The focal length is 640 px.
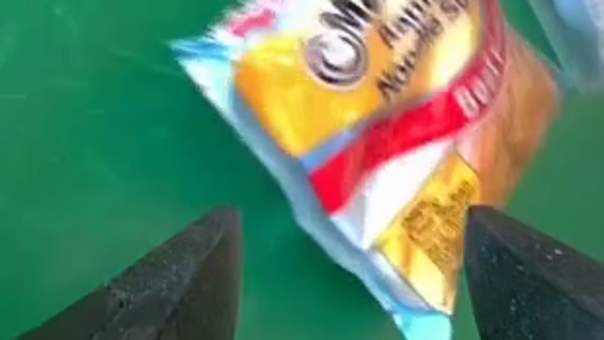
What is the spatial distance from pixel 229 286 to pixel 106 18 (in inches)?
4.38

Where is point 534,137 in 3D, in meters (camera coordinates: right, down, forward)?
(0.082, -0.012, 0.223)

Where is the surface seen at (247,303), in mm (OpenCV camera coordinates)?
(-16, 38, 185)

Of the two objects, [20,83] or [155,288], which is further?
[20,83]

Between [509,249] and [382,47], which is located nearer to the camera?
[509,249]

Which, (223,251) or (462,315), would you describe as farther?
(462,315)

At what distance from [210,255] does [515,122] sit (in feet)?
0.516

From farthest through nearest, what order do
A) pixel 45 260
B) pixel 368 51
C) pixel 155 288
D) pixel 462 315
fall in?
pixel 462 315, pixel 368 51, pixel 45 260, pixel 155 288

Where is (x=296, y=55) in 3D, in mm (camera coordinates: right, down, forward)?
(-2, -32, 173)

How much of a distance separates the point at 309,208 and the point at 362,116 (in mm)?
30

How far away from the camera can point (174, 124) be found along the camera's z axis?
183 millimetres

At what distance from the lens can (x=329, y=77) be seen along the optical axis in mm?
177

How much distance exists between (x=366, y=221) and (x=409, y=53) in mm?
54

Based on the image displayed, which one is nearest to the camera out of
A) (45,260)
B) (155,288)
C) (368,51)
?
(155,288)

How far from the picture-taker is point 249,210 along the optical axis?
19.3cm

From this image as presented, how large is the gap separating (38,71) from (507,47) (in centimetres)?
15.3

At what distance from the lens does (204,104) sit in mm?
191

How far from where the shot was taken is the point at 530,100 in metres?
0.224

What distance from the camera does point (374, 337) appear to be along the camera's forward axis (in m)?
0.213

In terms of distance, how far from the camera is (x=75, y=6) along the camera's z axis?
0.563 feet

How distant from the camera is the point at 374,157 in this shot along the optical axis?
18.2 centimetres

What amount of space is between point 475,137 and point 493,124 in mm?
10

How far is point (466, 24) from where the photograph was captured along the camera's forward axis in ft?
0.684
